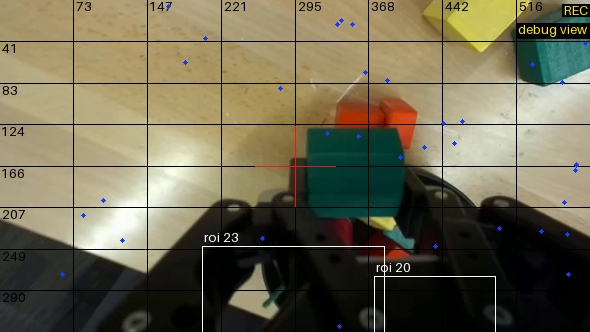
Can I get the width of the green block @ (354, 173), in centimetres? 4.3 cm
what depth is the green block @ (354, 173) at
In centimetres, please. 14.7 cm
